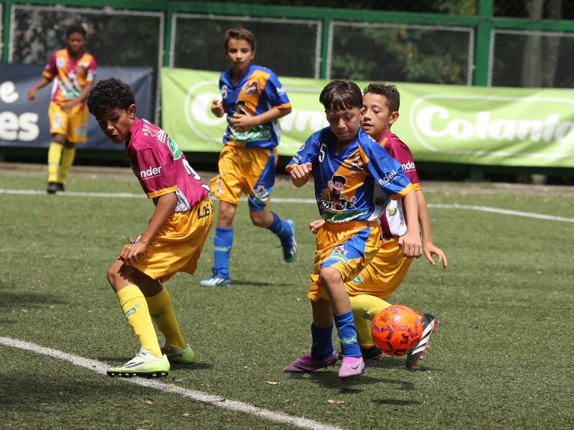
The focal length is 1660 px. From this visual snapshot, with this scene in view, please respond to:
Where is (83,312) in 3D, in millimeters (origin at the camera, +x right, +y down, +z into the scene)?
(-1407, 674, 11507)

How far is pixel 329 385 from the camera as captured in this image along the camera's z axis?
28.7 ft

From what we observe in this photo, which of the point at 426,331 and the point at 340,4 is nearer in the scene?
the point at 426,331

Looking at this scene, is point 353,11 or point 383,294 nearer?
point 383,294

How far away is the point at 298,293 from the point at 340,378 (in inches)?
184

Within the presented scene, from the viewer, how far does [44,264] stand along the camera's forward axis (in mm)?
14678

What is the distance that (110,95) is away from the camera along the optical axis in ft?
28.3

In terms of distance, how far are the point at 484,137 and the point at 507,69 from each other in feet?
7.30

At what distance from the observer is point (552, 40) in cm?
3133

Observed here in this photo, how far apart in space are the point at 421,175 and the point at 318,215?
36.9 ft

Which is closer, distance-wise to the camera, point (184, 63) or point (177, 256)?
point (177, 256)

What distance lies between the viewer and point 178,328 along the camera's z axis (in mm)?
9398

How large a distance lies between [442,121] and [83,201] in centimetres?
897

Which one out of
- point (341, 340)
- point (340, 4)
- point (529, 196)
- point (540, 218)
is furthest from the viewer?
point (340, 4)

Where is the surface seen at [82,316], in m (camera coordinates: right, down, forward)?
(-1.39, 0.69, 11.29)

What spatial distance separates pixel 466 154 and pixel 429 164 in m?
1.21

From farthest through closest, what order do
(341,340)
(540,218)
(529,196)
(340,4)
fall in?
1. (340,4)
2. (529,196)
3. (540,218)
4. (341,340)

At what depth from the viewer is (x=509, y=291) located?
14158 millimetres

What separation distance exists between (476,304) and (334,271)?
191 inches

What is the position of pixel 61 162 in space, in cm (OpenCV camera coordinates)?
(-367, -86, 2703)

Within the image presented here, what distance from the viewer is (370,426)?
7383mm

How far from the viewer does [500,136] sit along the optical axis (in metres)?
29.8

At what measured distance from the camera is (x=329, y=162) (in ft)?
29.3
